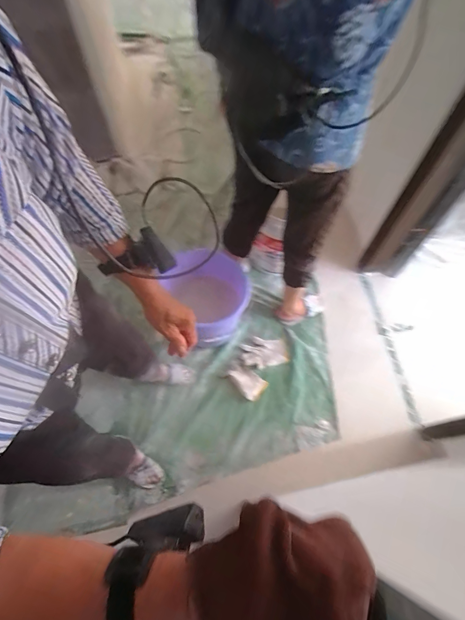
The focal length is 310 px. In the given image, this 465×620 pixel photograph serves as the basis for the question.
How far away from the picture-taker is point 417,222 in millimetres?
1285

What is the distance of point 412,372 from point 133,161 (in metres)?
2.000

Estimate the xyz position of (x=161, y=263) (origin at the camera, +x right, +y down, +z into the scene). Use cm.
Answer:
(-10.2, -6.4, 47.6)

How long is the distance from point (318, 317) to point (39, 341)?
1247 millimetres

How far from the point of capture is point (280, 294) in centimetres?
147.2

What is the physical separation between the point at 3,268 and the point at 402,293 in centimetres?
190.1

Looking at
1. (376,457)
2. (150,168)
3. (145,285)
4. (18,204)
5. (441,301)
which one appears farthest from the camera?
(150,168)

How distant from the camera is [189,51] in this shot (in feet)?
7.580

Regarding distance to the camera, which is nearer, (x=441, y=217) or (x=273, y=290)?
(x=441, y=217)

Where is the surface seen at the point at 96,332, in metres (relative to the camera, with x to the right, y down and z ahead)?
(-0.290, 0.056, 0.694)

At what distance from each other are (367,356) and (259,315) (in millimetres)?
540

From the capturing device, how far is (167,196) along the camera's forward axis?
5.925ft

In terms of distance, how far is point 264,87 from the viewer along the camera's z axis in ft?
2.339

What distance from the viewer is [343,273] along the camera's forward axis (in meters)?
1.479

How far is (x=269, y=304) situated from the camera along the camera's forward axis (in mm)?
1452

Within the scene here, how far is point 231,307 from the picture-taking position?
1.319 metres

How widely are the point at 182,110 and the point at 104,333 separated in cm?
196.8

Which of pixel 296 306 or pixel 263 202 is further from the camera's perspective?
pixel 296 306

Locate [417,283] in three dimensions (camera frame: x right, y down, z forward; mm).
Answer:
(1037, -138, 1654)

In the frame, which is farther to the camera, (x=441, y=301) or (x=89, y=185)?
(x=441, y=301)

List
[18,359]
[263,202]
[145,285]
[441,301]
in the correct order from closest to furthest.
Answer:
[18,359]
[145,285]
[263,202]
[441,301]

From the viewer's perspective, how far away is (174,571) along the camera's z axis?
0.210 m

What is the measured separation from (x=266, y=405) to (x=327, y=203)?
2.471 ft
